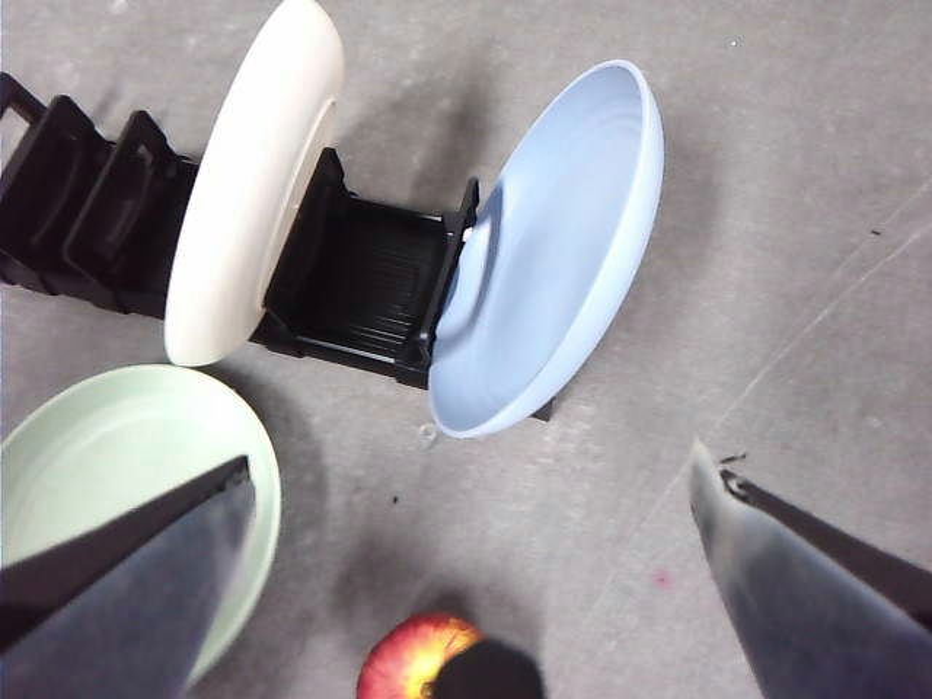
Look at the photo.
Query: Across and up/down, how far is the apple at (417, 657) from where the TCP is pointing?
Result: 2.8 centimeters to the left / 17.4 centimeters down.
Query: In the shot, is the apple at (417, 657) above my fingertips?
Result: No.
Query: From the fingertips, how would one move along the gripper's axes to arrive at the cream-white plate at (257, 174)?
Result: 8.9 centimeters to the left / 4.1 centimeters up / 16.1 centimeters forward.
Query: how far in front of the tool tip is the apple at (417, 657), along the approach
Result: Approx. 11.9 centimeters.
